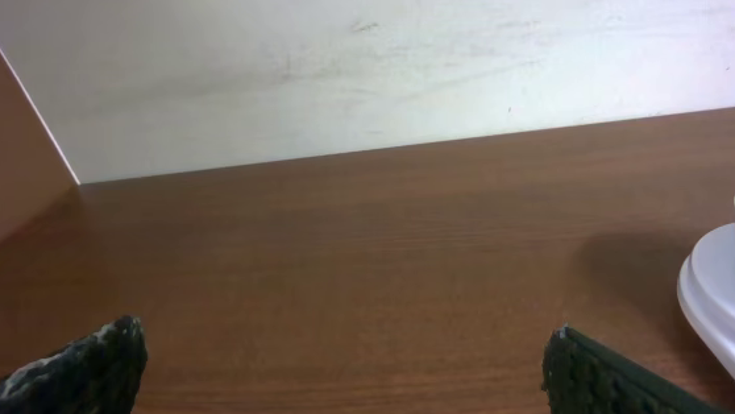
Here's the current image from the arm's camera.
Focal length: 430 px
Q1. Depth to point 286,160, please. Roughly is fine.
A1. 26 inches.

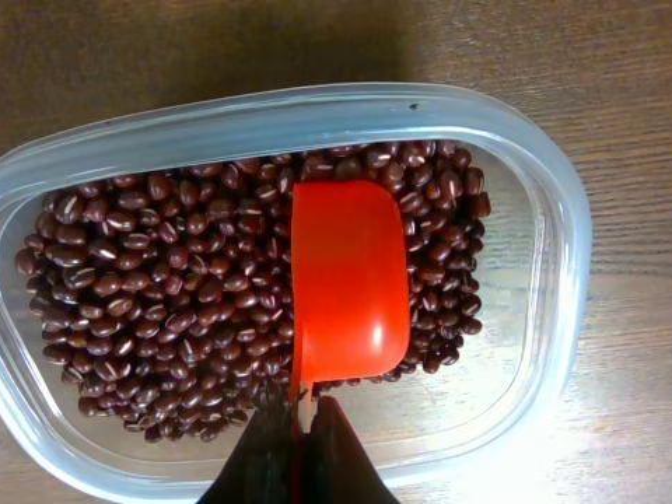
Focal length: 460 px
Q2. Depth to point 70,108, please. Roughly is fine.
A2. 6 inches.

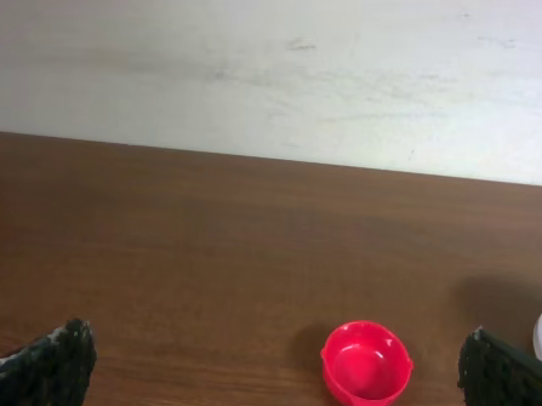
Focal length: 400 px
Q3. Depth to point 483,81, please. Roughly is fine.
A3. 21 inches.

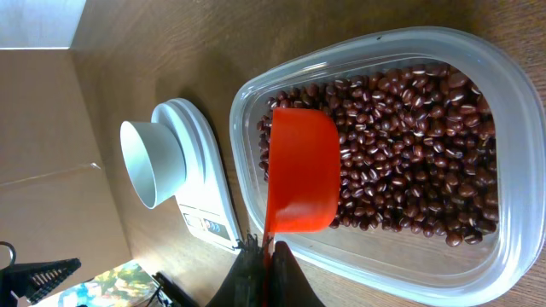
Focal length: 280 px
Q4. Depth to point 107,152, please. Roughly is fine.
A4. 36 inches.

